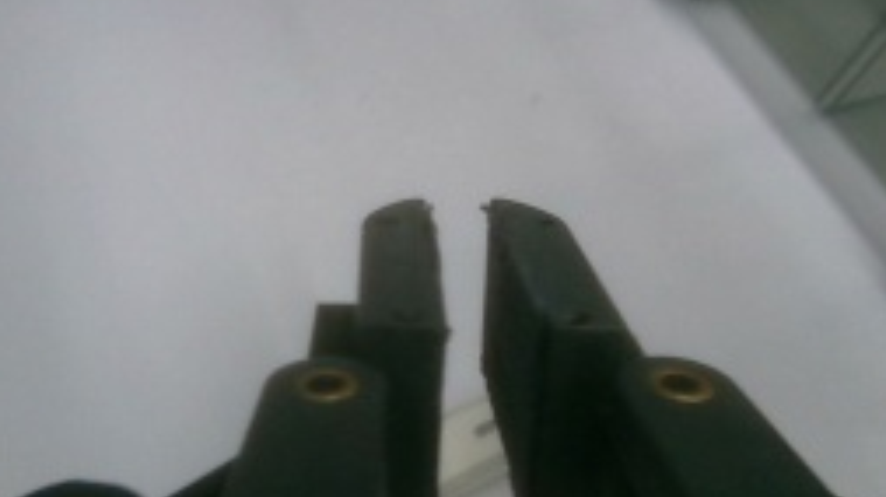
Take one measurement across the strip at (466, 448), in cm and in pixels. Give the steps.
Real span ~ 1.5 cm
Edges: (460, 408), (473, 487)
Span in the image = sqrt((473 - 460)**2 + (487 - 408)**2) = 80 px
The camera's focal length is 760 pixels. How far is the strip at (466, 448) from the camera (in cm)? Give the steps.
Depth = focal length * real span / span in the image = 760 * 1.5 / 80 = 14.2 cm
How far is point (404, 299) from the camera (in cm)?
8.0
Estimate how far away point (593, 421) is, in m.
0.075
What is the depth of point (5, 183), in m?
0.167
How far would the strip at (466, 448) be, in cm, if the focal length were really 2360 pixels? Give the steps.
Depth = focal length * real span / span in the image = 2360 * 1.5 / 80 = 44.2 cm
